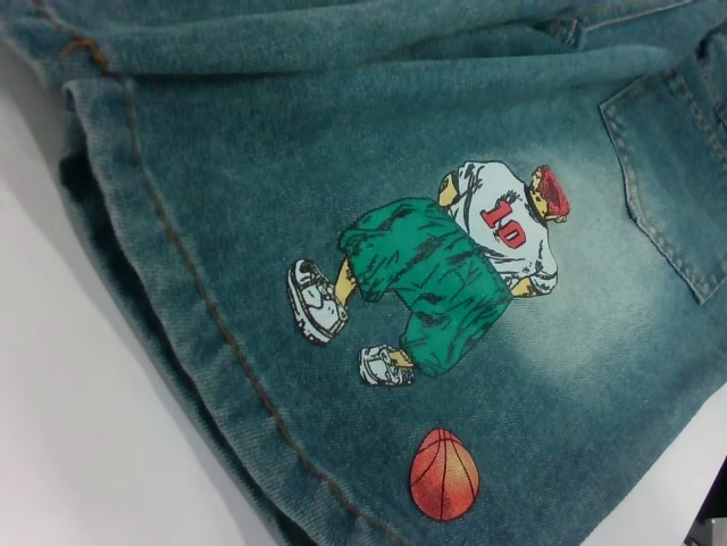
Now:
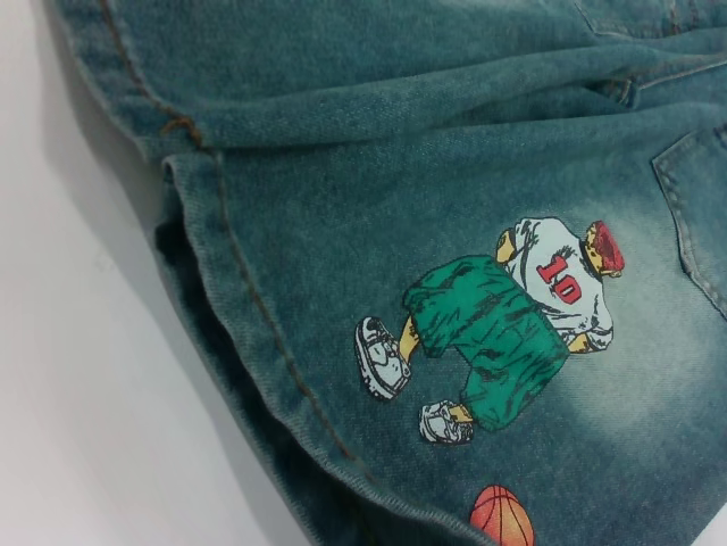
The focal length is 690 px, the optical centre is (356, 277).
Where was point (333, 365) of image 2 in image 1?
[263, 309]
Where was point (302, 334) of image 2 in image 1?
[229, 277]
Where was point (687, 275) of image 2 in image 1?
[633, 221]
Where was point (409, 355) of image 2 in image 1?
[346, 299]
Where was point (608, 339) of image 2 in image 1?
[552, 283]
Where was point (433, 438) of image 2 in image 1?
[374, 381]
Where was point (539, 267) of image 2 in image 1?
[482, 212]
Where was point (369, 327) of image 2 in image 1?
[302, 269]
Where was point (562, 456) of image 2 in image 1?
[505, 400]
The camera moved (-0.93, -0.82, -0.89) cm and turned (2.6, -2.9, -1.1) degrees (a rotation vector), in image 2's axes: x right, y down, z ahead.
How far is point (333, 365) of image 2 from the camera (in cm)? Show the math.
In image 1: (263, 309)
Lens distortion: small
Corrected for the turn = (263, 309) rotated by (-2.6, 2.9, 1.1) degrees = (297, 339)
Disparity in x = 297 - 333 = -36 px
Pixels from centre = 297 - 356 = -59 px
Depth = (focal length · move right - pixels from centre · move ahead) / disparity = (690 · (-0.93) - (-59) · (-0.89)) / (-36) = (-641.7 - 52.51) / (-36) = -694.21 / (-36) = 19.3 cm
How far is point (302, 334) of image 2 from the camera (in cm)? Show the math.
In image 1: (229, 277)
Lens distortion: small
Corrected for the turn = (229, 277) rotated by (-2.6, 2.9, 1.1) degrees = (264, 306)
Disparity in x = 264 - 302 = -38 px
Pixels from centre = 264 - 356 = -92 px
Depth = (focal length · move right - pixels from centre · move ahead) / disparity = (690 · (-0.93) - (-92) · (-0.89)) / (-38) = (-641.7 - 81.88) / (-38) = -723.58 / (-38) = 19.0 cm
